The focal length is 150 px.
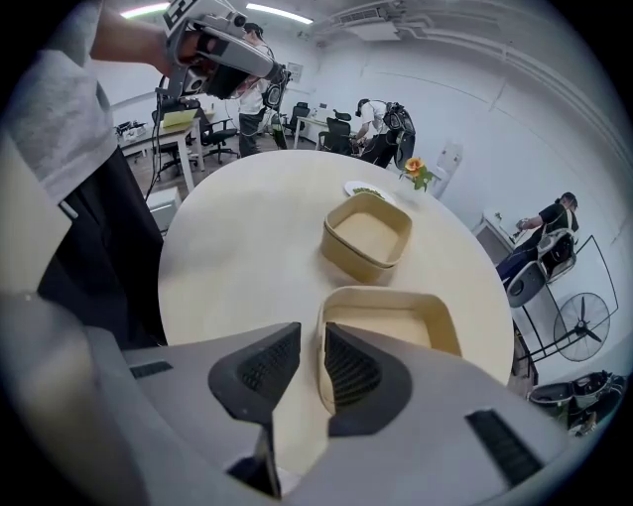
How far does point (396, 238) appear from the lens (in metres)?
0.275

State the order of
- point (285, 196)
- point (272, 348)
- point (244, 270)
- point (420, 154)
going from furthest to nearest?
point (420, 154) → point (285, 196) → point (244, 270) → point (272, 348)

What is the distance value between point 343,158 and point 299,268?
66.4cm

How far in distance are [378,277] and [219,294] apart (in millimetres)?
206

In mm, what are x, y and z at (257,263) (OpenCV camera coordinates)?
(-81, 14, 198)

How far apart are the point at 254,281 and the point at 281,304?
46 mm

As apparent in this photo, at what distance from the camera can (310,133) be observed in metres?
3.637

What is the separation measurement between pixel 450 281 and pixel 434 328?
0.594 feet

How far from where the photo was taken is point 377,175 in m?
0.582

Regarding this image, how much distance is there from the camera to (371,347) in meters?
0.068

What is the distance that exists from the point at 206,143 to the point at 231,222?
280.5 centimetres

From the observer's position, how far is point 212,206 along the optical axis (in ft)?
0.828

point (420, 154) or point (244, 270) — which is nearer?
point (244, 270)

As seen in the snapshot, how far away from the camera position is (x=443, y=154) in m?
1.587

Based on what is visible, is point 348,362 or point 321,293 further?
point 321,293

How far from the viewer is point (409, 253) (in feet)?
0.920

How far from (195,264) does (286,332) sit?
17.1 centimetres

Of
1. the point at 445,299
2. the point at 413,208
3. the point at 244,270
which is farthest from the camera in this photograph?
the point at 413,208

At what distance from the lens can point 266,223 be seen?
0.251 metres

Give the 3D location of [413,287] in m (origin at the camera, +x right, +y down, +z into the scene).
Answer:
(0.163, 0.058, 0.225)

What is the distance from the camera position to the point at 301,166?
45.7 cm

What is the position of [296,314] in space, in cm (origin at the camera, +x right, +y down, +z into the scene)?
(-2.4, 7.1, 16.6)

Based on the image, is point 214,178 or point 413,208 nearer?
point 214,178
